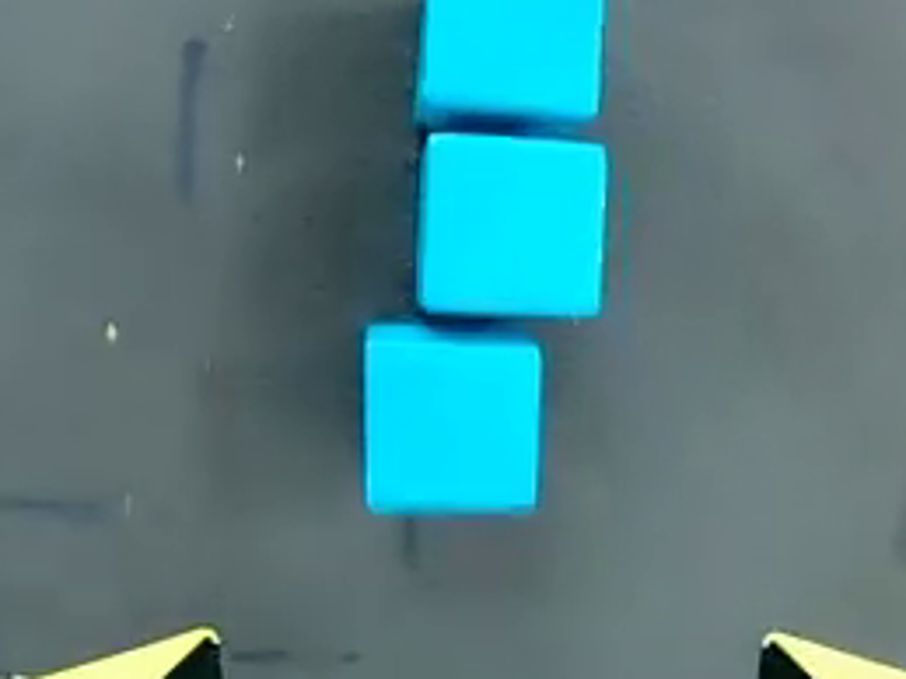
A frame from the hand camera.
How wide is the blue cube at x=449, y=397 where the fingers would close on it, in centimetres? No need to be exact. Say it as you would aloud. three centimetres
